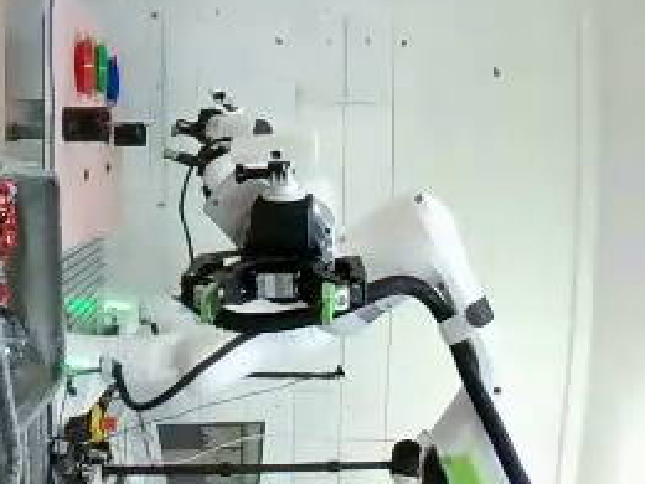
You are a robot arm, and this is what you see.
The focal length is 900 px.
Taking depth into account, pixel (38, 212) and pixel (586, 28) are 3.25m apart.
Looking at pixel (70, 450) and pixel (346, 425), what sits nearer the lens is pixel (70, 450).
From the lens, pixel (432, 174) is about 3.70m away.
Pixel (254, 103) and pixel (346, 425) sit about 1.35m from each other.
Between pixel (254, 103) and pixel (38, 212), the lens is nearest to pixel (38, 212).
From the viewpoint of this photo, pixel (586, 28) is 3.67m away.
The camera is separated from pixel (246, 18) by 3.60m.
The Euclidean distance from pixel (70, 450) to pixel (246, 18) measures 2.12m.
